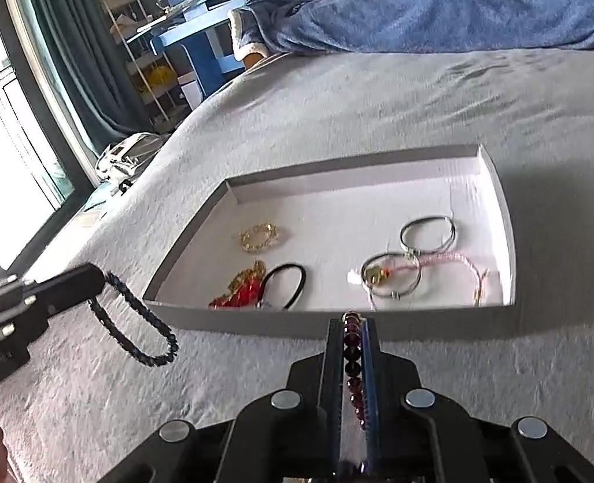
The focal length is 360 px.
Camera-wise, the point at (57, 142) or the point at (518, 139), which is closer? -> Closer: the point at (518, 139)
Compute the depth of the point at (235, 327) in camera coordinates. Give it in m. -> Estimated at 0.261 metres.
Which is the far one, the point at (166, 82) or the point at (412, 243)? -> That would be the point at (166, 82).
Please tell me the depth of the point at (377, 140) as seen from the camera. Give it in m. -> That's 0.449 metres.
How far from the camera would you say the point at (208, 290) is? Give it in m. -> The camera is 0.328 metres from the point at (208, 290).
